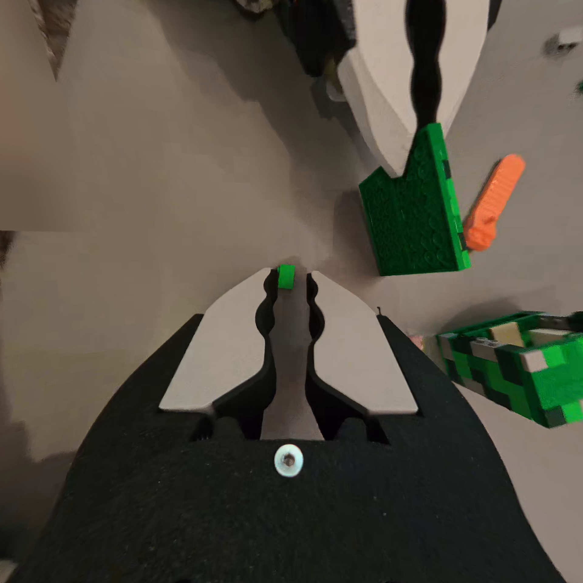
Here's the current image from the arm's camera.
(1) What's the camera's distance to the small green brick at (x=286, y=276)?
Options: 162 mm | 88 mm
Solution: 162 mm
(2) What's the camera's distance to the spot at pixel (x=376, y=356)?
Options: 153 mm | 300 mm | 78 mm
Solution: 78 mm
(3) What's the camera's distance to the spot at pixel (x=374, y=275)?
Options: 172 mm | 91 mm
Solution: 172 mm
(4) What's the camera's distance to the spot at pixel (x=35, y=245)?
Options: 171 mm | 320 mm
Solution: 171 mm
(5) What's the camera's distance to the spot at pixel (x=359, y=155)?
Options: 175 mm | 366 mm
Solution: 175 mm
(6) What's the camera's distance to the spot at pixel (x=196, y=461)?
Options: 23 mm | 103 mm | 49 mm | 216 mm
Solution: 49 mm
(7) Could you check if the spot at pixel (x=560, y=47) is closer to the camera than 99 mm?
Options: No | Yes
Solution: No
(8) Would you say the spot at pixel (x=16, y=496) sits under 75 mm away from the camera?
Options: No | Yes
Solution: No
